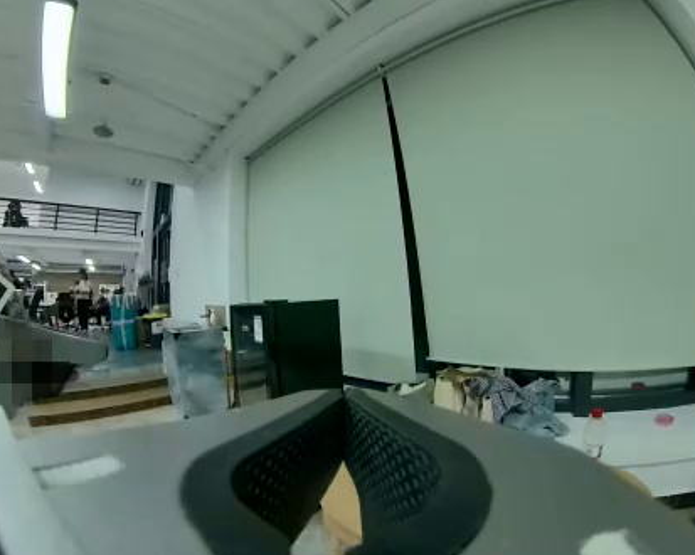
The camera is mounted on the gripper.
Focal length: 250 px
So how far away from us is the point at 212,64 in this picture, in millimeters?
1493 millimeters.
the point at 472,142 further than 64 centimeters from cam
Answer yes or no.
Yes.
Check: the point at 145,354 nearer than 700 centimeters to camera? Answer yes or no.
Yes.
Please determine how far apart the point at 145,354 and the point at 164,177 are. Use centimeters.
253.5 centimeters.
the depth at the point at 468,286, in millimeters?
1238 millimeters.
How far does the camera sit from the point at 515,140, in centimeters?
101.2 centimeters.
